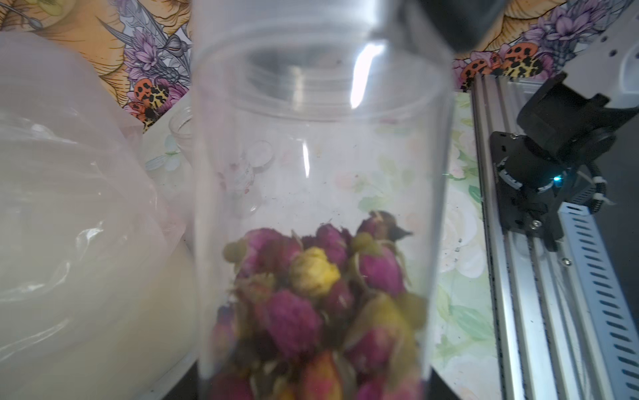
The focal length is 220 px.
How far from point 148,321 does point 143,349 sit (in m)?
0.029

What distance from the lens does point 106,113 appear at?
0.150m

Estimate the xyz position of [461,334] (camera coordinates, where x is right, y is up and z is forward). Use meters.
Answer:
(0.174, -0.154, 0.262)

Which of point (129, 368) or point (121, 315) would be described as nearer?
point (121, 315)

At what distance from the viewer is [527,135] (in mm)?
303

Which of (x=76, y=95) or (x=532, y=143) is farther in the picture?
(x=532, y=143)

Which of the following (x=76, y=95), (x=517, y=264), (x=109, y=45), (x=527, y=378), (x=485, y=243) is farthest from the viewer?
(x=109, y=45)

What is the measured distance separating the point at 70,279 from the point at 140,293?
0.057 metres

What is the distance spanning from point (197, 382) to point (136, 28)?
0.700m

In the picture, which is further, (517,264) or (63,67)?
(517,264)

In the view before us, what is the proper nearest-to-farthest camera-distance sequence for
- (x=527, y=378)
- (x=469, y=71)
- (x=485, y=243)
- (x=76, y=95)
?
(x=76, y=95) → (x=527, y=378) → (x=485, y=243) → (x=469, y=71)

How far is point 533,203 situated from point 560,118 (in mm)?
125

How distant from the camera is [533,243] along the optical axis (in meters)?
0.319

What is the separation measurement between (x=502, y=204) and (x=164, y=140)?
66.9 centimetres

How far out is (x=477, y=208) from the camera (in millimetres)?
356

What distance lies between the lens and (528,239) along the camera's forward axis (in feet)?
1.060

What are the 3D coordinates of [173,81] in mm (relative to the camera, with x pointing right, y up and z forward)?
(-382, 288, 615)

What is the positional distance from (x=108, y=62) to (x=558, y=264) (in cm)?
84.9

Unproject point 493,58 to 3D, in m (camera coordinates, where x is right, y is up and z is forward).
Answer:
(0.428, 0.301, 0.531)

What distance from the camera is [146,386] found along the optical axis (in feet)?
0.764

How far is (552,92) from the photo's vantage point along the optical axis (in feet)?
0.880

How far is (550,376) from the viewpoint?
0.237m

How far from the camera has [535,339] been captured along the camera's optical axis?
255 mm
